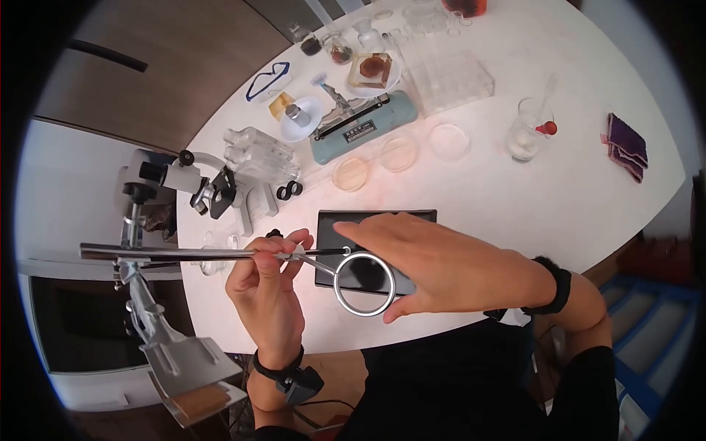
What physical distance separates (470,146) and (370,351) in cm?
51.4

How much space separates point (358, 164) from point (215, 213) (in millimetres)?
285

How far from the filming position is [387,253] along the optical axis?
174mm

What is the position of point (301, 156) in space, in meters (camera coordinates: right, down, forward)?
(-0.121, -0.135, 0.417)

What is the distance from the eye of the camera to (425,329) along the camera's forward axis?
0.312m

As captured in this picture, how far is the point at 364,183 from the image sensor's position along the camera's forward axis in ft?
1.180

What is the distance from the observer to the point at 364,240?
0.612ft

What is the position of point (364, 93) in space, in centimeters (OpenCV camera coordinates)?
(0.1, -17.8, 26.8)

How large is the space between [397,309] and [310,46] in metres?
0.605

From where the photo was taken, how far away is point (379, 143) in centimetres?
35.5

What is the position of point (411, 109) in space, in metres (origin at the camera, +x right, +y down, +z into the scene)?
(0.078, -0.189, 0.326)

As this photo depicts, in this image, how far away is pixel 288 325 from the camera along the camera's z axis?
19.0 cm

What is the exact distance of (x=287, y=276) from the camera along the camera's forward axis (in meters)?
0.249

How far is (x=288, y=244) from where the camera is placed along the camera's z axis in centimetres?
18.9

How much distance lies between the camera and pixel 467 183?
299 millimetres
